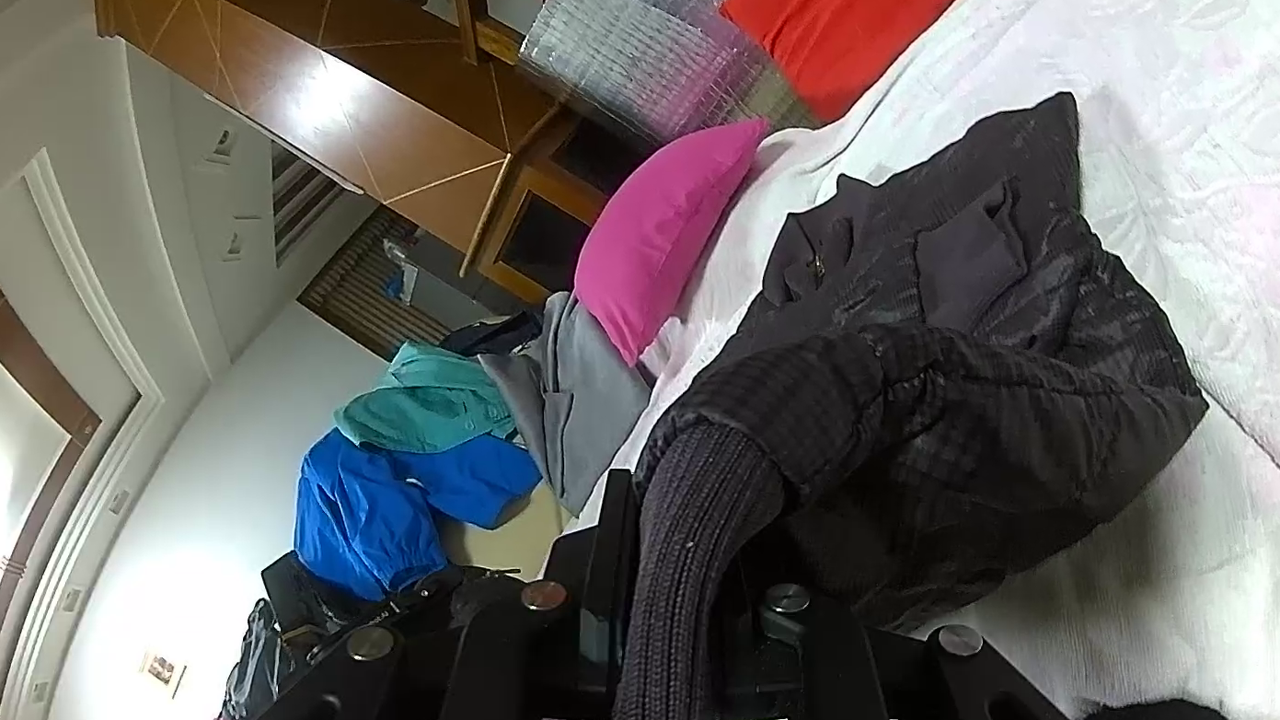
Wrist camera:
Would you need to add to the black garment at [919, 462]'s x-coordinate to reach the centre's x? No
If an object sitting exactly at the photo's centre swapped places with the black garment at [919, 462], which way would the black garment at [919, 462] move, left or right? Left
